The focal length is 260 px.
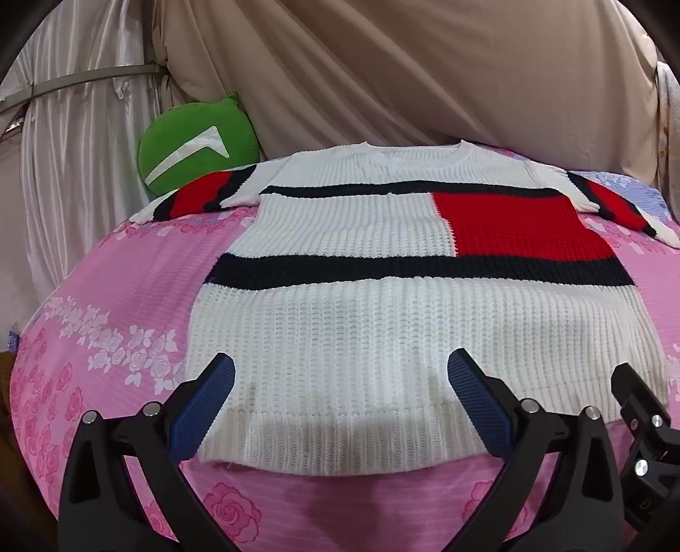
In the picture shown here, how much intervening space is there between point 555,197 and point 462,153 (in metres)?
0.186

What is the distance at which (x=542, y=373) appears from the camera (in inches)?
4.79

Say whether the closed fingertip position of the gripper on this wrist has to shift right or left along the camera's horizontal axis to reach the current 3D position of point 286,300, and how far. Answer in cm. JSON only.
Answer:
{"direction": "left", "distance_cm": 3.9}

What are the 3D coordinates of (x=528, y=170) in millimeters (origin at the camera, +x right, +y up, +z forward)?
(336, 190, 344)

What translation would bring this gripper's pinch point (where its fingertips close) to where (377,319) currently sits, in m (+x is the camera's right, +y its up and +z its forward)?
(0.027, 0.007, 0.044)

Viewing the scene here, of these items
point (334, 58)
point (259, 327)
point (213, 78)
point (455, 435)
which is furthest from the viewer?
point (213, 78)

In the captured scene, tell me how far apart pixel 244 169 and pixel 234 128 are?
0.689ft

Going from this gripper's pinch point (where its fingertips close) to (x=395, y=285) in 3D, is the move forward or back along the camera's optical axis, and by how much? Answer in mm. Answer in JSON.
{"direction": "forward", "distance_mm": 59}

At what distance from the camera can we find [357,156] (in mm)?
408

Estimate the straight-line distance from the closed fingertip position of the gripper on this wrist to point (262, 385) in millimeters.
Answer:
59

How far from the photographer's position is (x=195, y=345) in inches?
6.82

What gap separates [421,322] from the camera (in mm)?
167

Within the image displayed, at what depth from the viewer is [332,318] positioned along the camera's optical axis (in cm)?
18.1

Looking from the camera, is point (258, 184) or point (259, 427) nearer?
point (259, 427)

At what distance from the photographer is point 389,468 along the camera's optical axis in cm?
10.4

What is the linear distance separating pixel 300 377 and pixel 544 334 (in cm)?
16.5

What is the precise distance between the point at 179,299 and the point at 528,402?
0.921 feet

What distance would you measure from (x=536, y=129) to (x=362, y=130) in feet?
1.356

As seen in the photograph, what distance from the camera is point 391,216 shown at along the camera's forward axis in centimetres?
27.5

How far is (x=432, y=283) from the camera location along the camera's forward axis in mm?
187

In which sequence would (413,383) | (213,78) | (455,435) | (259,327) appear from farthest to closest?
1. (213,78)
2. (259,327)
3. (413,383)
4. (455,435)

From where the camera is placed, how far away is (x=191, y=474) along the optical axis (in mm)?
110

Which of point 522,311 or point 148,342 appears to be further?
point 148,342

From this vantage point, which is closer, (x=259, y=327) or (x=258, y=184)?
(x=259, y=327)

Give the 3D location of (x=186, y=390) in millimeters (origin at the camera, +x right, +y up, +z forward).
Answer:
(-53, -39, 75)

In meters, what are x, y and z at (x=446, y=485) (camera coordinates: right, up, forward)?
(0.055, -0.107, 0.095)

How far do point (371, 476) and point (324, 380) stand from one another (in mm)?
64
